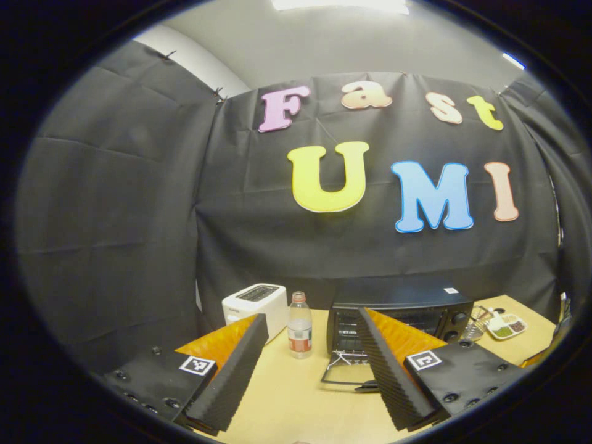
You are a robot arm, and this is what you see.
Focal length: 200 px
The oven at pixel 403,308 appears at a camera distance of 34.4 cm.
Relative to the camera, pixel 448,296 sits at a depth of 33.6 cm.
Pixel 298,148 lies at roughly 84.9 cm from the camera.
